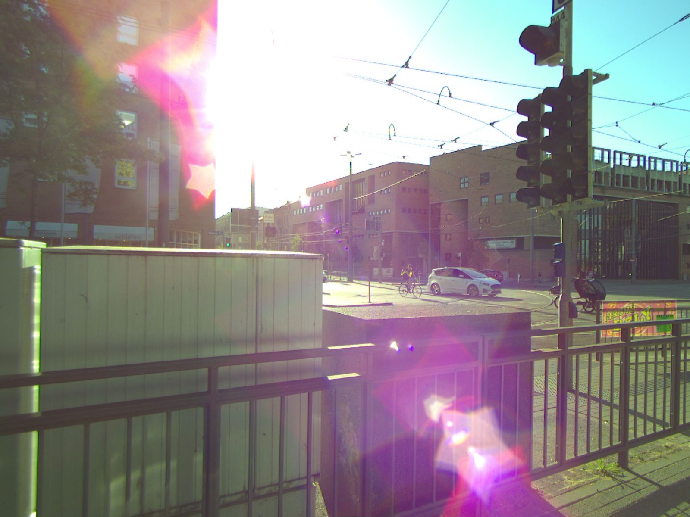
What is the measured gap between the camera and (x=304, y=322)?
11.5 meters

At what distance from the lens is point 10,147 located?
37.3 feet

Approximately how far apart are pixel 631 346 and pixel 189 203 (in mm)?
25300

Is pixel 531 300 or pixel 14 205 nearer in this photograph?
pixel 531 300

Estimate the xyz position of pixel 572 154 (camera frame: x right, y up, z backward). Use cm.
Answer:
(243, 108, -449)

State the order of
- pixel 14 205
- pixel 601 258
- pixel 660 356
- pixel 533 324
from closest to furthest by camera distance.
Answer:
pixel 660 356, pixel 533 324, pixel 14 205, pixel 601 258

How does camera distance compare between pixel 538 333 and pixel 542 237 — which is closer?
pixel 538 333

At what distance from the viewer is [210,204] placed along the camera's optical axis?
2779cm

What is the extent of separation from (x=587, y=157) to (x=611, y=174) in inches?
2967

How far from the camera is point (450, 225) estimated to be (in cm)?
7336

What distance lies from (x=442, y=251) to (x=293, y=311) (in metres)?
63.4

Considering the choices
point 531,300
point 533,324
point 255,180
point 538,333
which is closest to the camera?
point 538,333

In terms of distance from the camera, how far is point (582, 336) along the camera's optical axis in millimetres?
9462

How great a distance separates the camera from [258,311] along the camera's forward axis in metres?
13.7

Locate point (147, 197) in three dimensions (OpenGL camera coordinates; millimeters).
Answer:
(-10032, 2942, -21852)

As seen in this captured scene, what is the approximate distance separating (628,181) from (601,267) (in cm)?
1888

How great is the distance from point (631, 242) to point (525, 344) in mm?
60205

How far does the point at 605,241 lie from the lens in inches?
2521

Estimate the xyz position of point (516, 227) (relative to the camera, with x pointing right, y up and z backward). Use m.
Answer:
(25.83, 4.51, -63.38)

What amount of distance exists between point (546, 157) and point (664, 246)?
8019cm

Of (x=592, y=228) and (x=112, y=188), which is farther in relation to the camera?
(x=592, y=228)

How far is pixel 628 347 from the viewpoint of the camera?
23.7ft

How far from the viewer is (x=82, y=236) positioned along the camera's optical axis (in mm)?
24478
